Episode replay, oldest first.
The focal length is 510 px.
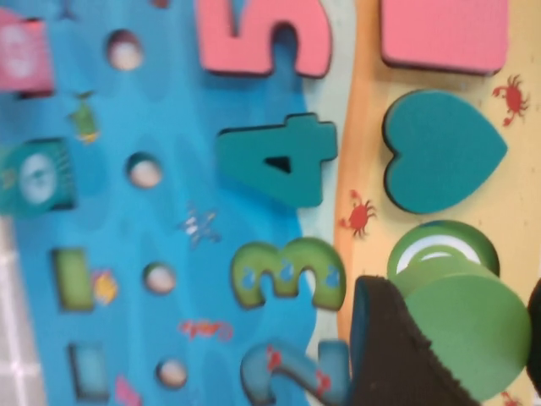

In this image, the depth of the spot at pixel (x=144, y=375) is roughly 19.9 cm.
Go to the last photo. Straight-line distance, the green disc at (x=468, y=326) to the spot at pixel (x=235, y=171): 8.4 cm.
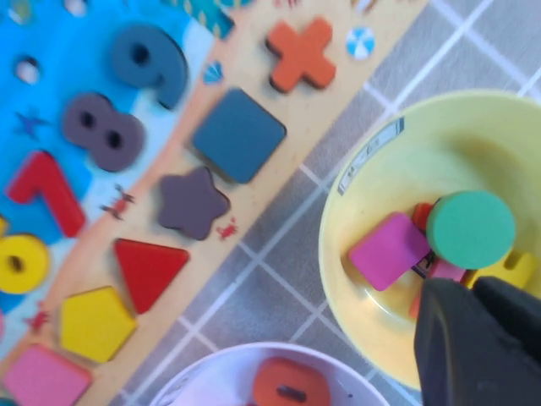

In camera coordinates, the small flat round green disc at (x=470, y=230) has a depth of 22.0 cm.
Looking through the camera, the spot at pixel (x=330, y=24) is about 23.6 cm away.
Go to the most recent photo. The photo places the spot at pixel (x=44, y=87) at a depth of 25.1 cm.
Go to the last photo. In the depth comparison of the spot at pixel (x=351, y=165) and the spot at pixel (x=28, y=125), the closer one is the spot at pixel (x=351, y=165).
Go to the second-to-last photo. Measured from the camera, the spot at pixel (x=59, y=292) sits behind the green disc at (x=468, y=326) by 8.0 cm.
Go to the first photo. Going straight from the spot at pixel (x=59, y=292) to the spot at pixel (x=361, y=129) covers 12.8 cm.
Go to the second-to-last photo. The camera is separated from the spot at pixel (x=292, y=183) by 16.4 cm.
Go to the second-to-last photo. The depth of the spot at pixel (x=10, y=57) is 15.9 cm.
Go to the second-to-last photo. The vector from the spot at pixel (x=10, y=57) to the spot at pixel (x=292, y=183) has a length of 9.5 cm.
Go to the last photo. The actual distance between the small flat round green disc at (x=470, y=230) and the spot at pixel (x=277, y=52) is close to 11.7 cm.
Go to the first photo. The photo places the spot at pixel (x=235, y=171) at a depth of 16.7 cm.
